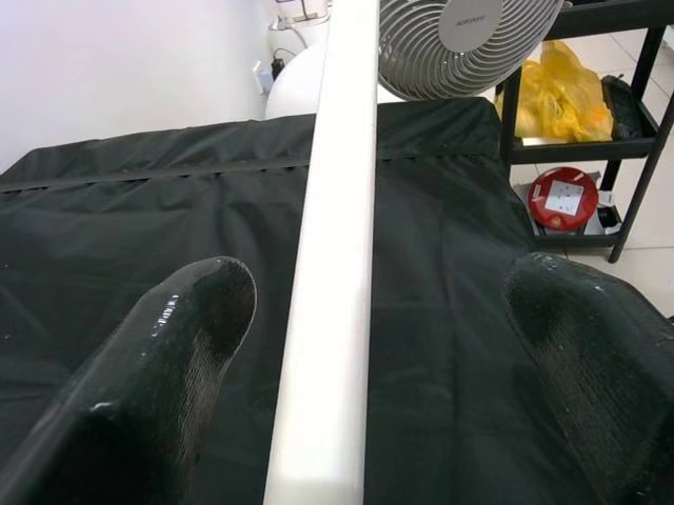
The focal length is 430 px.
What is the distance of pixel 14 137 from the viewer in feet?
1.805

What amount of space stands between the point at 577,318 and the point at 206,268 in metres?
0.070

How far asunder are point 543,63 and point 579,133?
0.182 meters

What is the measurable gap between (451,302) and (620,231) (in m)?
1.039

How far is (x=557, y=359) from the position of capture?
8.2 cm

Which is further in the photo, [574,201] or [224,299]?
[574,201]

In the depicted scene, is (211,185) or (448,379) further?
(211,185)

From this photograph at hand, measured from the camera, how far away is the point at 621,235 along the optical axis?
1081mm

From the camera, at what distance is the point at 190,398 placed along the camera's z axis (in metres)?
0.067

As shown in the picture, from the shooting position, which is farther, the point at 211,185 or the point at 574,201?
the point at 574,201

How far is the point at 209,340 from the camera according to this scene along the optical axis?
3.02 inches

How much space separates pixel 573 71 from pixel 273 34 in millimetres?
981

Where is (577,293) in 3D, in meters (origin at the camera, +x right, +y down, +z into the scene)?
(0.043, 0.008, 0.077)

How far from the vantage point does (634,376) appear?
0.061 m

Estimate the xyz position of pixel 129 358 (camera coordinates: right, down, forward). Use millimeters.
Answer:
(-30, 15, 59)

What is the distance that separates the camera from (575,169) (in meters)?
1.099

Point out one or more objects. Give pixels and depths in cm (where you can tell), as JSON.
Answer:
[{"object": "fan", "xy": [463, 43], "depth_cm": 49.0}, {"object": "leg", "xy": [332, 264]}, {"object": "yellow bag", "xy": [558, 95], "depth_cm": 93.5}]

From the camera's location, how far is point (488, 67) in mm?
532
